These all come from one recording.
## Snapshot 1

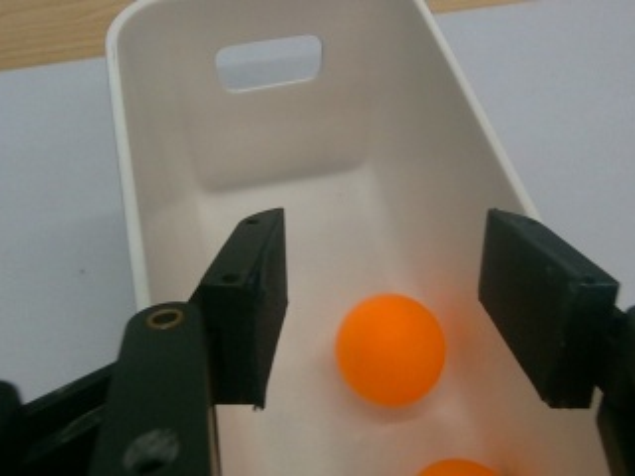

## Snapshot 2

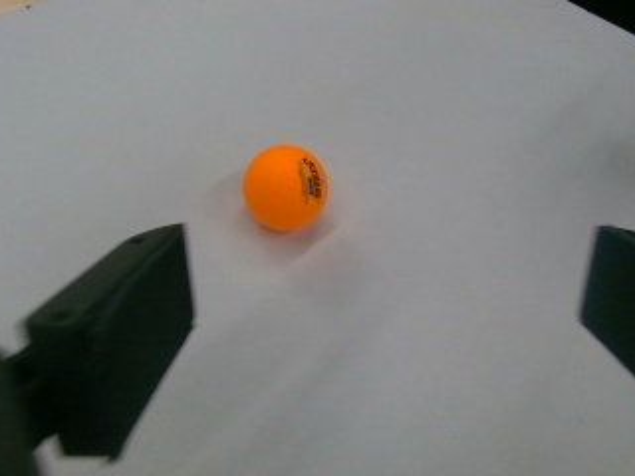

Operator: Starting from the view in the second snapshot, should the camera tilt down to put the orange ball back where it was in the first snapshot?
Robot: No
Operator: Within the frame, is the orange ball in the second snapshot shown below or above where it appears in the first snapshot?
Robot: Above
